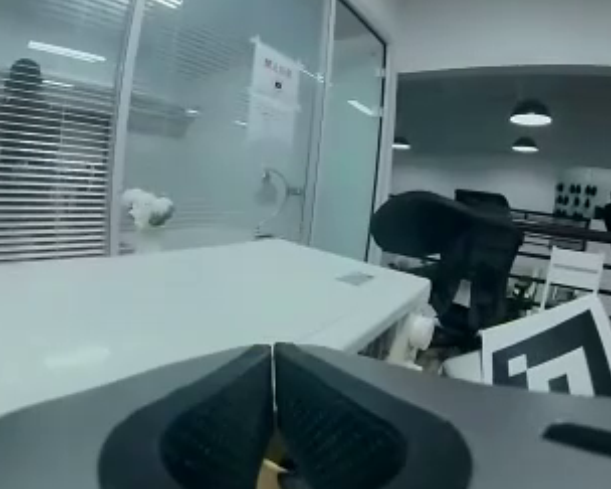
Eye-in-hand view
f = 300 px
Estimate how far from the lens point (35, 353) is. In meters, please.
Roughly 0.129 meters
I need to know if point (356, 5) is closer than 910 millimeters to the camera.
No
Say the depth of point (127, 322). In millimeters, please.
Roughly 185 millimeters
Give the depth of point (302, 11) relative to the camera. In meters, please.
Roughly 1.249 meters
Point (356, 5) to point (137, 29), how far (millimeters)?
Roughly 1516 millimeters
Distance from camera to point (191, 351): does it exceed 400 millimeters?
No
